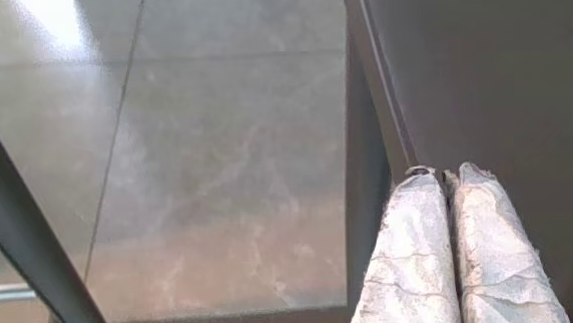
| closest between the spot at 113,128 and the spot at 79,1 | the spot at 113,128 |
| the spot at 26,138 z-depth | 4.0 ft |
| the spot at 268,61 minus the spot at 337,313 depth | 1.4 ft |
| camera range to the spot at 245,152 | 3.8 ft |
| depth reading for the spot at 415,202 | 0.4 ft |
